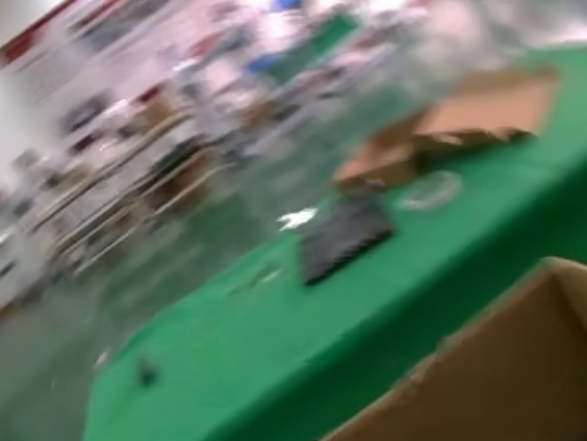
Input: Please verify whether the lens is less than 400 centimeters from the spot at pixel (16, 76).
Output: no
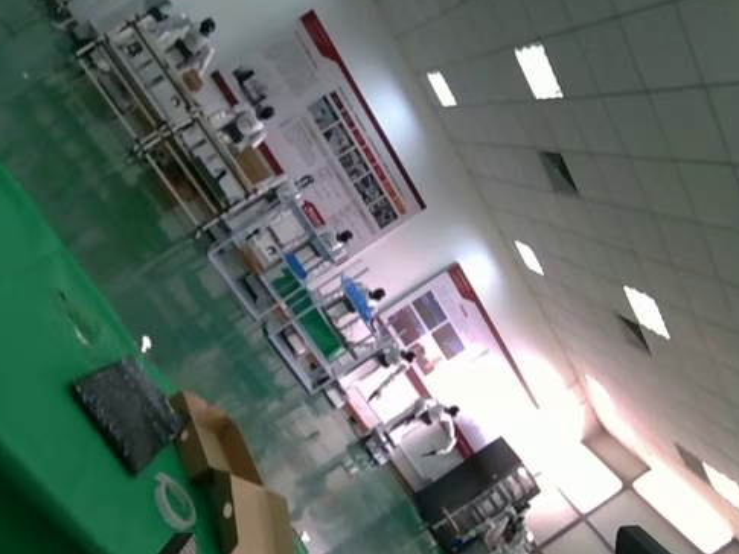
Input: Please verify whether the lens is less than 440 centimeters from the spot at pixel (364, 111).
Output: no
